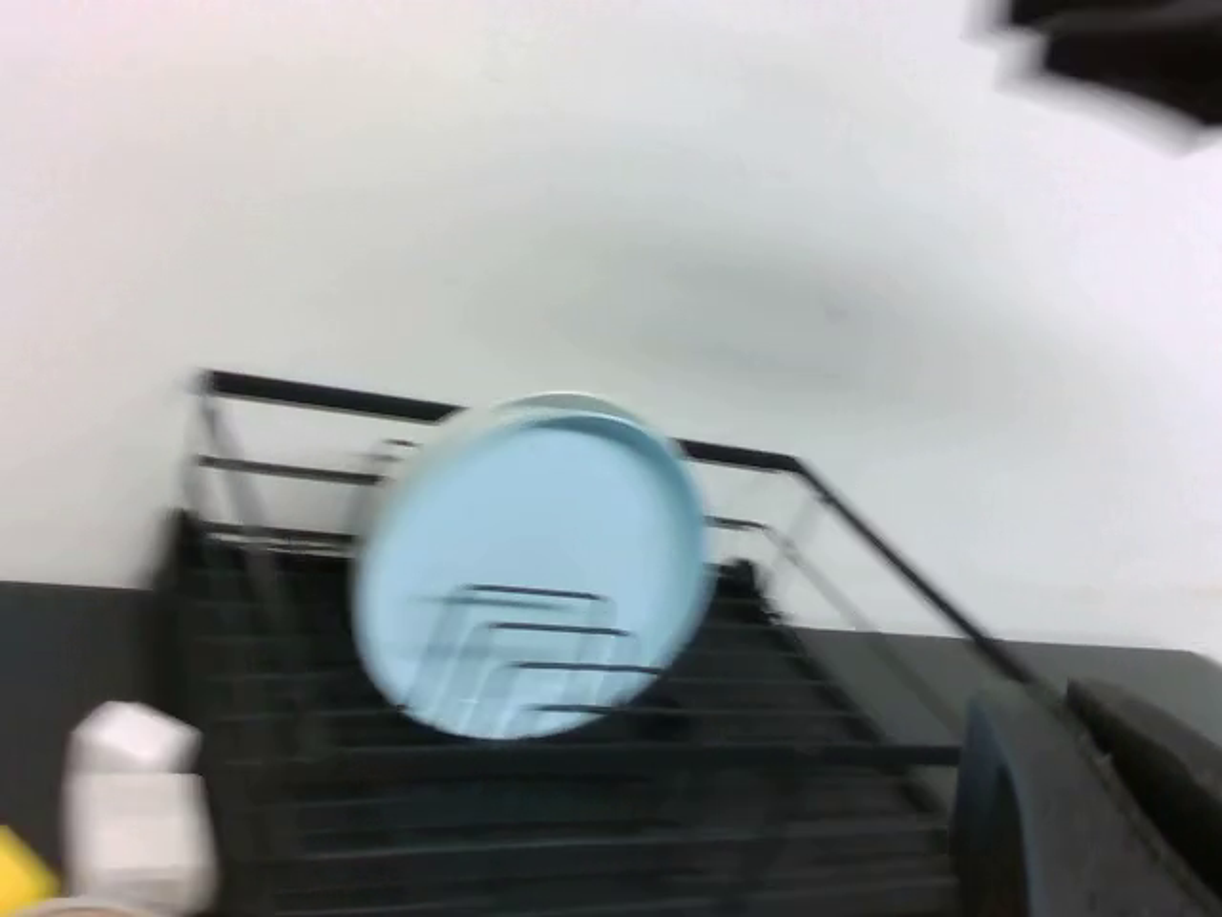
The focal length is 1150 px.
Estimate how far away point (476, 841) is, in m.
0.559
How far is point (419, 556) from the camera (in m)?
0.593
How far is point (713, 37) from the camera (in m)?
0.641
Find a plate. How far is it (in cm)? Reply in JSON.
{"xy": [529, 566], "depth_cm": 62.8}
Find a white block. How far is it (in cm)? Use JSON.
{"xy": [134, 791], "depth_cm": 48.9}
